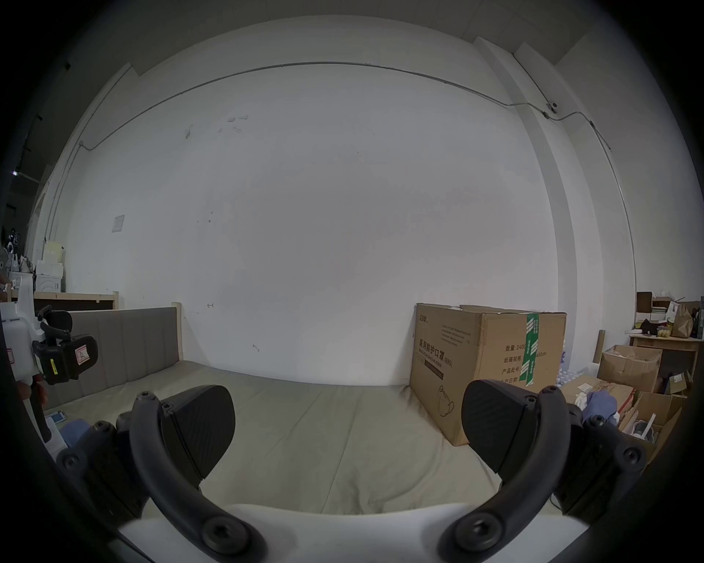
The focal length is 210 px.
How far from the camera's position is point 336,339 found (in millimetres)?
1143

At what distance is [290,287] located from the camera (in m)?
1.146

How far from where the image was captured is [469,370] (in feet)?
1.913

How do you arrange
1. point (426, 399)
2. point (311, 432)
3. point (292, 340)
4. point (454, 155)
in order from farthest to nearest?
point (454, 155) → point (292, 340) → point (426, 399) → point (311, 432)

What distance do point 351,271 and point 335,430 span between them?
2.630ft

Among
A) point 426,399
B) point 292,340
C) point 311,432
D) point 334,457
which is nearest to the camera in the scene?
point 334,457

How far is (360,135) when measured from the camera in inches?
47.90

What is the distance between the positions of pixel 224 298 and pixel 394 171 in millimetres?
1334

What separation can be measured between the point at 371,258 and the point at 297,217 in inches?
19.81

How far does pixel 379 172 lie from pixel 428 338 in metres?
1.030

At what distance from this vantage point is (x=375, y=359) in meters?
1.148

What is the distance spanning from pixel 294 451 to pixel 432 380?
654 mm

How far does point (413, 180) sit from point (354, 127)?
1.934 feet

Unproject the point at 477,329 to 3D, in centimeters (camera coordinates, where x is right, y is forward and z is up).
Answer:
(40.0, 57.8, -15.0)

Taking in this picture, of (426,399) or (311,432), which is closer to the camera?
(311,432)

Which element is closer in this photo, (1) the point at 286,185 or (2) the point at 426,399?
(2) the point at 426,399

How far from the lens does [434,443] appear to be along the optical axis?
22.41 inches

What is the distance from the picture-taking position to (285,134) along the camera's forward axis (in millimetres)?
1195

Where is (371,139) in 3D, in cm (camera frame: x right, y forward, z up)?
(13.2, 121.8, 98.1)

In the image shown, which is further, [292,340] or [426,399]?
[292,340]

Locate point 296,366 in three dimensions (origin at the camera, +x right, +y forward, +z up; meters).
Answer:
(-0.323, 1.122, -0.488)

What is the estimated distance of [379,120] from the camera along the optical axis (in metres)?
1.229

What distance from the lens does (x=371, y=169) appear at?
3.954ft
